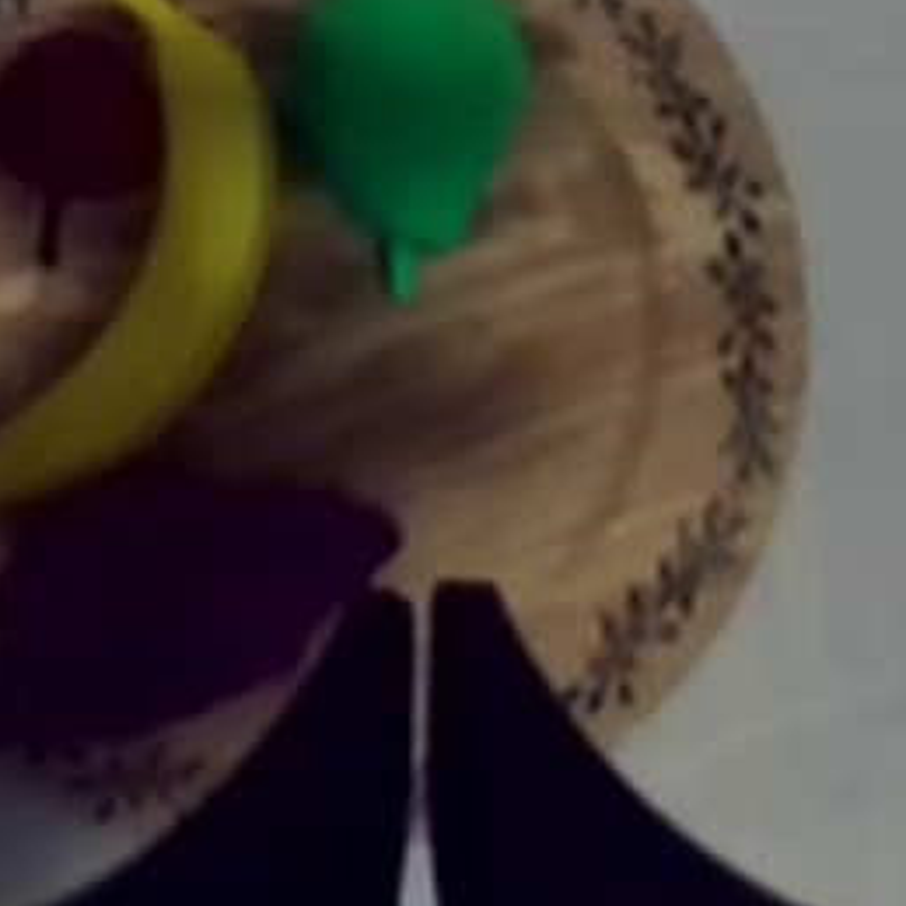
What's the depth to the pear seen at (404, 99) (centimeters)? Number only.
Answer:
35.5
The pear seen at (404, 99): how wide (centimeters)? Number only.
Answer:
7.0
